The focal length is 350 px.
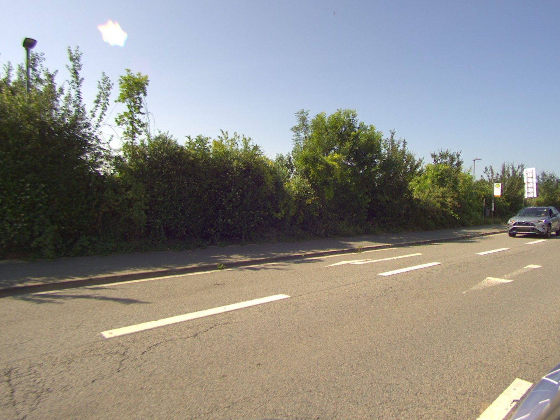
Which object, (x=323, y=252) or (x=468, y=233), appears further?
(x=468, y=233)

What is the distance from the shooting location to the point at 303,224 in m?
14.8

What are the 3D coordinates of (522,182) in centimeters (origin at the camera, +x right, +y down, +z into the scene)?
(2361, -259, 3421)

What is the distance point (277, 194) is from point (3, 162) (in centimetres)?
813

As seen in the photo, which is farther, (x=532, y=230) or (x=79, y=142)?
(x=532, y=230)

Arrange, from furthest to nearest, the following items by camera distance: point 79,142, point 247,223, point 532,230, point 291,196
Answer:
point 532,230 → point 291,196 → point 247,223 → point 79,142

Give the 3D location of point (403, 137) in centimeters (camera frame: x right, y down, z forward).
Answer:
(694, -395, 1959)

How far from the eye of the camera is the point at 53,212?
28.2 ft

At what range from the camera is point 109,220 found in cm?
984

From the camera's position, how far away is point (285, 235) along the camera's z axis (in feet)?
44.8

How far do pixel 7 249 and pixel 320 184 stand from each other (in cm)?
1071

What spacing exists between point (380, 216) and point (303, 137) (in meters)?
6.48

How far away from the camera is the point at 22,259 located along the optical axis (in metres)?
8.10

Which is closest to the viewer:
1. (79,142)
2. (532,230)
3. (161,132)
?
(79,142)

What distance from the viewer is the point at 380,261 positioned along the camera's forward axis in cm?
994

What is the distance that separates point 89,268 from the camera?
7600 mm

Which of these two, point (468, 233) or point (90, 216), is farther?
point (468, 233)

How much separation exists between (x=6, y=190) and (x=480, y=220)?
2793 cm

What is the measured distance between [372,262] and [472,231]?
46.2 feet

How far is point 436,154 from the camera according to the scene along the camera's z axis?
25.5 meters

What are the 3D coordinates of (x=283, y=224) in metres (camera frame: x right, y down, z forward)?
(0.12, 0.55, 13.97)

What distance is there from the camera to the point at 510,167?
35.4 meters

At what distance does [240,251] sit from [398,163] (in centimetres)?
988
